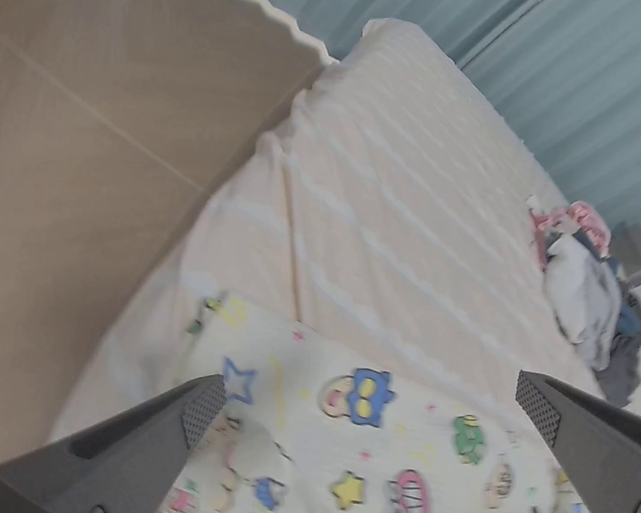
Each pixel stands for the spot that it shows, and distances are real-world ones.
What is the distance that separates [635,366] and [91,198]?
1.284 meters

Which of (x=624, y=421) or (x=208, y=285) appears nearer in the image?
(x=624, y=421)

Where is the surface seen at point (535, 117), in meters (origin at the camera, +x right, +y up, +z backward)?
(1.020, 0.659, -1.183)

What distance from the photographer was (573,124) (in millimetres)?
1120

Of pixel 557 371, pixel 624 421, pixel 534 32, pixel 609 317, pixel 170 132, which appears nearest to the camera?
pixel 624 421

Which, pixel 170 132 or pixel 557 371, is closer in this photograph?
pixel 557 371

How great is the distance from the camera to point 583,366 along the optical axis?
1.552 ft

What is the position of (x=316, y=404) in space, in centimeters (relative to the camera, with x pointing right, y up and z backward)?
(-0.4, -9.2, -18.7)

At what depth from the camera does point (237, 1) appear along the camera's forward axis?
1133 mm

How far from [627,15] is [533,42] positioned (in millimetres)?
454

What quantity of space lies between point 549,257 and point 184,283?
641 mm

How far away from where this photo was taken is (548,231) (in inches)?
22.43

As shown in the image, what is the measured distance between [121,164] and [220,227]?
0.555 meters

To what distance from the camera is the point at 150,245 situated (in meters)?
0.605

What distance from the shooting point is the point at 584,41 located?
2.722 feet

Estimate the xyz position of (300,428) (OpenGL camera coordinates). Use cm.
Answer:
(-1.4, -10.0, -17.2)

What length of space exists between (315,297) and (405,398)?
0.104 meters

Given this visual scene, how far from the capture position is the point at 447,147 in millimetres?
516

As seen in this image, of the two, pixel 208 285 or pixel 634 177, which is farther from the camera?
pixel 634 177

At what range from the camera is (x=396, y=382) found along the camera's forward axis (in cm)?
22.7

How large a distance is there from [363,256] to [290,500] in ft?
0.656

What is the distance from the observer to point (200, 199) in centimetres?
70.7

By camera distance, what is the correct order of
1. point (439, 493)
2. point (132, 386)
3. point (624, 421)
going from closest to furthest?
1. point (624, 421)
2. point (132, 386)
3. point (439, 493)
